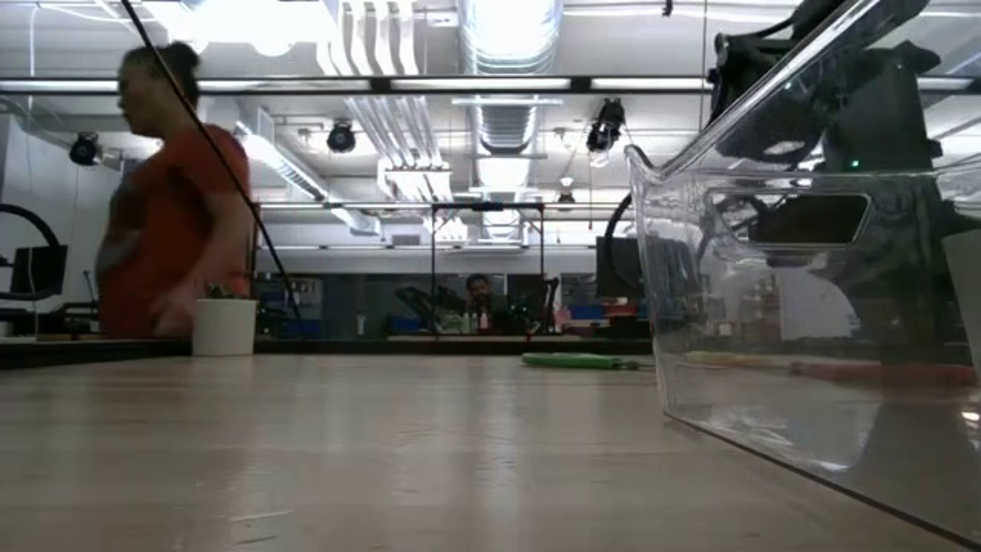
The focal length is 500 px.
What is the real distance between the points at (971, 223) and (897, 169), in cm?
8.2
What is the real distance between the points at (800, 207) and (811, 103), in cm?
7.6
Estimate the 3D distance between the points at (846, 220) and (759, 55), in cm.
12.4
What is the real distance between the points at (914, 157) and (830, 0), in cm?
12.2
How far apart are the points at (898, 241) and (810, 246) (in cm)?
4.3
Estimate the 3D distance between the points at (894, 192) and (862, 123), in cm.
5.0
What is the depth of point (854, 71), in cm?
33.2
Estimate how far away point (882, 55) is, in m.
0.326
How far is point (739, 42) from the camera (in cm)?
33.3
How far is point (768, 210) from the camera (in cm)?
36.7
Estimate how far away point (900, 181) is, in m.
0.314
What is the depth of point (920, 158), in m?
0.315
